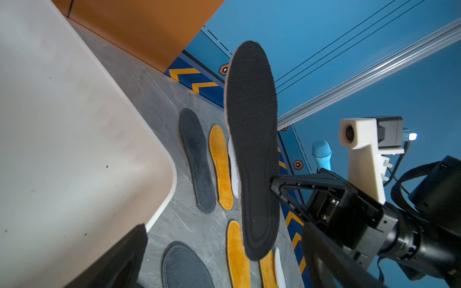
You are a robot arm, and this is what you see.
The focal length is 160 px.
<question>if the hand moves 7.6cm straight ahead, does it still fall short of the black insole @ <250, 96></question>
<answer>Yes.</answer>
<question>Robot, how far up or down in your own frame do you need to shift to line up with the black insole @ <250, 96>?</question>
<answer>Up 5.0cm.</answer>
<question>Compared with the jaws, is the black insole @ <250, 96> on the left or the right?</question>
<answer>Right.</answer>
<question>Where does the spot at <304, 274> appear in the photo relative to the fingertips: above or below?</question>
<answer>Below.</answer>
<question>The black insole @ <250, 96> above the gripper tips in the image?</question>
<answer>Yes.</answer>
